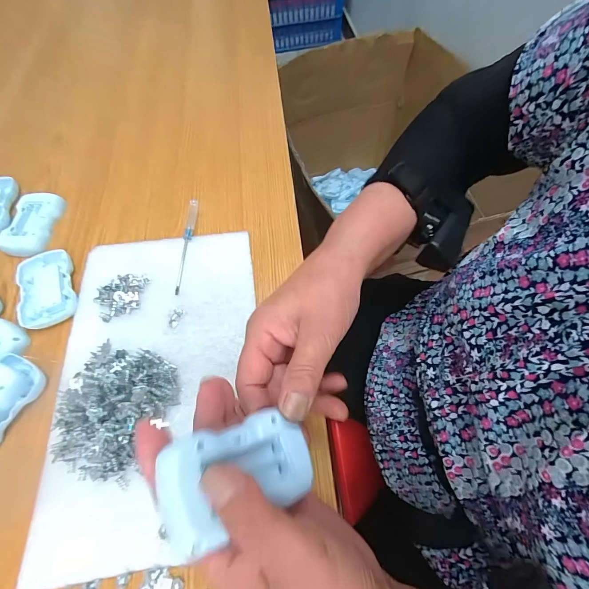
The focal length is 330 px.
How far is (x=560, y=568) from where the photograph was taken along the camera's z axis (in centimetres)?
18.6

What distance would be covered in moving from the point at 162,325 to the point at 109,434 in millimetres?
106

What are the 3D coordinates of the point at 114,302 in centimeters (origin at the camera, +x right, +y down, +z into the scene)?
(-18.8, 0.8, 34.3)

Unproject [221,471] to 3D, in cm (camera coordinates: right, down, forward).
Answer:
(-3.5, 8.4, 15.6)

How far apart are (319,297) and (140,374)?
0.186 m

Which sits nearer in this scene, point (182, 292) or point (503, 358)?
point (503, 358)

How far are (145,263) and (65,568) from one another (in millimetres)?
268

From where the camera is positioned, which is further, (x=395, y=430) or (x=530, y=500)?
(x=395, y=430)

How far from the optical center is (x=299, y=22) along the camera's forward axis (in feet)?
5.505

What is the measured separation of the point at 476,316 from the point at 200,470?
0.208 metres

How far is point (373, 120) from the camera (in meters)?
1.260

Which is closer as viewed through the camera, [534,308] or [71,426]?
[534,308]

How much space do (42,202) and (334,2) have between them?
6.334 feet

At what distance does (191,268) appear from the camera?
363mm

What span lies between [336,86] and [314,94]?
0.080 m

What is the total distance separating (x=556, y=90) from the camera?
215 mm

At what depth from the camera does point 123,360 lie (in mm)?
309

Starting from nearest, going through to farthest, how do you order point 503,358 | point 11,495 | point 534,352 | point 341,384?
point 534,352, point 503,358, point 341,384, point 11,495

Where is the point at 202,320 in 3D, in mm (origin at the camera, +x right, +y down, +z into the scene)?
(-94, 27, 337)

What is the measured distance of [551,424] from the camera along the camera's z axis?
191mm

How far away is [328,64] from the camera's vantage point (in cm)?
97.6

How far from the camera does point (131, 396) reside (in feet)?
0.930

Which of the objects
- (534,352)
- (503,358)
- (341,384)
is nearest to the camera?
(534,352)
